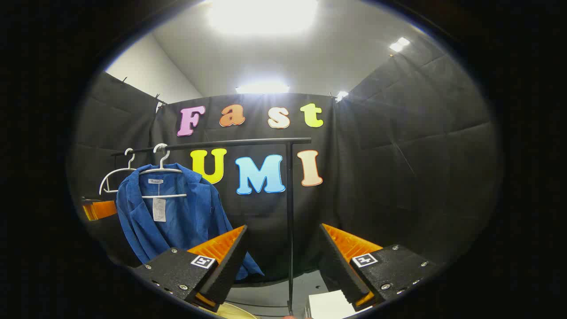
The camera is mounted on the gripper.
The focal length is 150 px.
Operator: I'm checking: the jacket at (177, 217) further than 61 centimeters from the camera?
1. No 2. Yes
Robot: 1
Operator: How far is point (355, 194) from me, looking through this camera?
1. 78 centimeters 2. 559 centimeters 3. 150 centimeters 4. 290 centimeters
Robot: 1
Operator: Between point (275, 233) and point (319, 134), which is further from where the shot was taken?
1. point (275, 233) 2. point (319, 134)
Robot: 2
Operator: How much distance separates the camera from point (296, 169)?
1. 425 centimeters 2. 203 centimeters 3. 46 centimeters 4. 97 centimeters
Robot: 4
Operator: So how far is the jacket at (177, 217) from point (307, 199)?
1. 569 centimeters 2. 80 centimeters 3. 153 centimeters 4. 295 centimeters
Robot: 2
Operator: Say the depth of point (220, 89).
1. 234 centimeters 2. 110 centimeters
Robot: 1
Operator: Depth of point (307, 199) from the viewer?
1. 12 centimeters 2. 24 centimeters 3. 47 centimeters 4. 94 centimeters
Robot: 4
